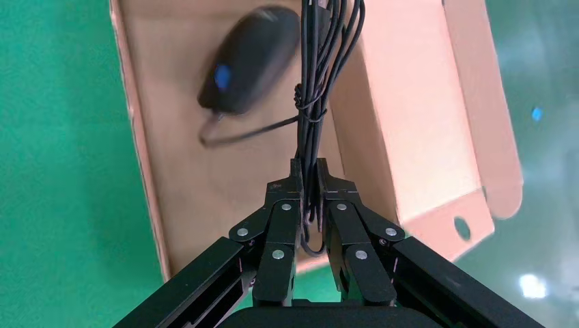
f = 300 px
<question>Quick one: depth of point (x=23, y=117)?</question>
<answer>Approx. 19.3 cm.</answer>
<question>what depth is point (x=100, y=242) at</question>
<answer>Approx. 20.2 cm.</answer>
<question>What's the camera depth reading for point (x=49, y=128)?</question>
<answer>Approx. 19.8 cm.</answer>
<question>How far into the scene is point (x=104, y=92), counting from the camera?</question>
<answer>Approx. 21.2 cm.</answer>
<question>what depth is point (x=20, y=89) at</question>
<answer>Approx. 19.4 cm.</answer>
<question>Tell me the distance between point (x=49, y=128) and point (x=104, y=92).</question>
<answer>Approx. 4.2 cm.</answer>
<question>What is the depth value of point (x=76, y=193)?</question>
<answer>Approx. 20.0 cm.</answer>
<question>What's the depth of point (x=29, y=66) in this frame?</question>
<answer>Approx. 19.7 cm.</answer>
